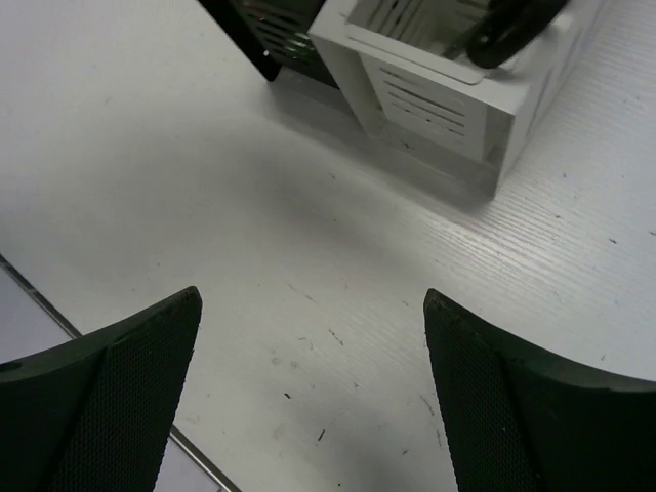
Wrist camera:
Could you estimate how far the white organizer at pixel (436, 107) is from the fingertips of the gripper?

13.5 cm.

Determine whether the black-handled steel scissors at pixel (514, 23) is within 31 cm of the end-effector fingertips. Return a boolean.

True

